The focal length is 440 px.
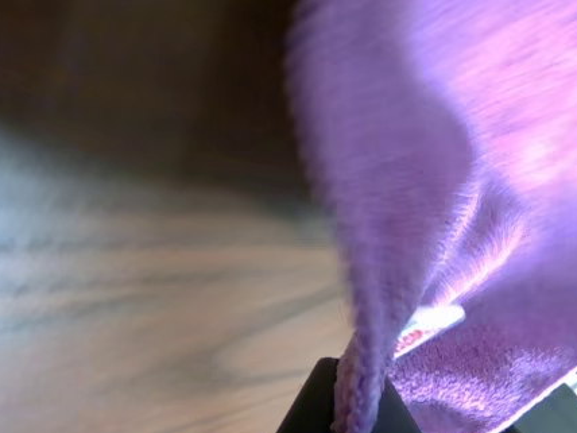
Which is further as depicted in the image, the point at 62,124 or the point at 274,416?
the point at 274,416

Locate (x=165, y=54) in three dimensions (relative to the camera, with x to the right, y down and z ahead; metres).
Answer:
(-0.016, -0.022, 0.061)

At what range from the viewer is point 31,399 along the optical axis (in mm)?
102

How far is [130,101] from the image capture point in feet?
0.209

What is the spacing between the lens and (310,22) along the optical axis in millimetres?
67

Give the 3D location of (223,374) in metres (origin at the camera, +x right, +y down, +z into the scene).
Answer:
(-0.021, 0.052, 0.146)

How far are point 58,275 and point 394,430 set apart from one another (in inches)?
2.41

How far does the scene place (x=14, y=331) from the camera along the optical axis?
0.084 meters

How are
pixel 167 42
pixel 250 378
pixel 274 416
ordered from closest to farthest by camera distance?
pixel 167 42, pixel 250 378, pixel 274 416

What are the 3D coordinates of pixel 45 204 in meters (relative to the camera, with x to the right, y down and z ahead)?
(-0.036, -0.002, 0.069)

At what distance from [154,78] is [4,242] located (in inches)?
1.33

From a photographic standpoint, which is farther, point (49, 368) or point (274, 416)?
point (274, 416)

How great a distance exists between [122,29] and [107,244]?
3.9 cm

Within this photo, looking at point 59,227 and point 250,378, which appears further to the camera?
point 250,378

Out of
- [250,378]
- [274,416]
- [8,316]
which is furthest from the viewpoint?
[274,416]

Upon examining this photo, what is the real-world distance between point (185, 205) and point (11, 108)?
32 millimetres

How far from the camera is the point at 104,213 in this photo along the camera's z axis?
7.6 centimetres

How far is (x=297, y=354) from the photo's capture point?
0.170 metres

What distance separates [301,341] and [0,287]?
10.6cm

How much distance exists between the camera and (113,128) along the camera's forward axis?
0.066 metres

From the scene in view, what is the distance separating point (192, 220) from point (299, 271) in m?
0.045

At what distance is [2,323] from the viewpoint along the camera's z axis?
82 millimetres

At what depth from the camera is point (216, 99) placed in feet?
0.231
